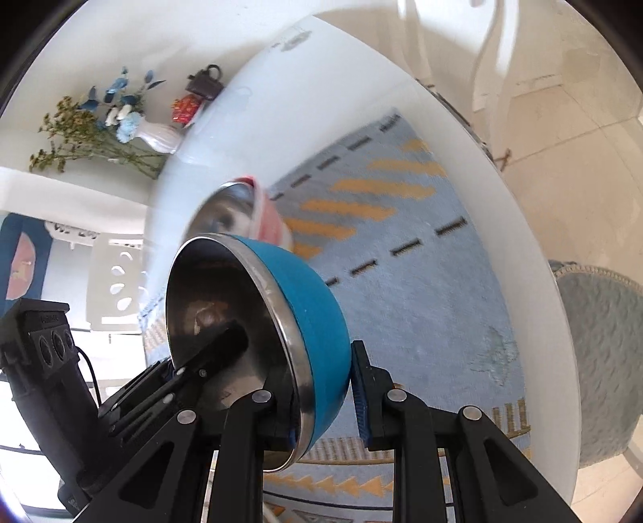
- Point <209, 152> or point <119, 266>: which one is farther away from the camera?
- Point <119, 266>
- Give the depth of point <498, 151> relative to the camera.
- About 0.405 m
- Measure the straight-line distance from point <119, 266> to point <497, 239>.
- About 0.905 m
